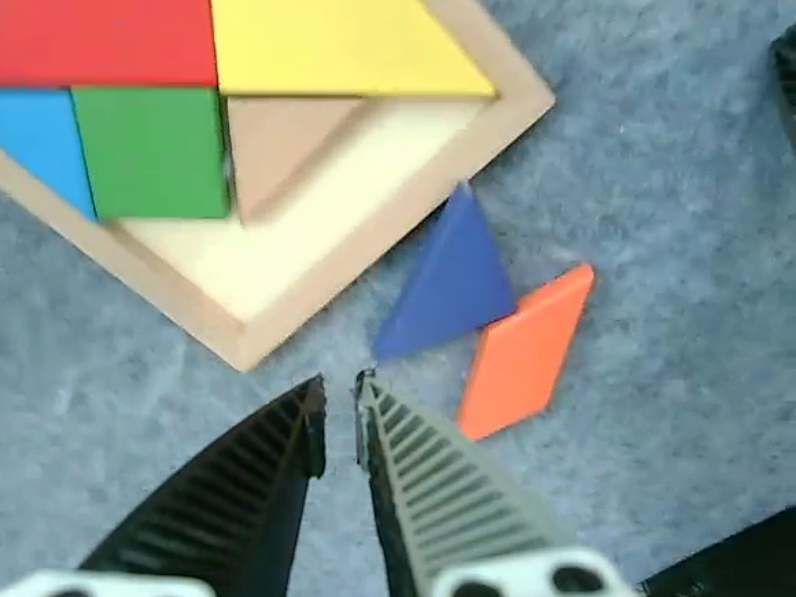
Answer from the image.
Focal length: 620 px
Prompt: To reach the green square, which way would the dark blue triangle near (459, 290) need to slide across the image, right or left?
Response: left

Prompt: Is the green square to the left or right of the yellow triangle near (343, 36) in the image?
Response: left

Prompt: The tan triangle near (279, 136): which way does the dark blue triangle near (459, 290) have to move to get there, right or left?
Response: left

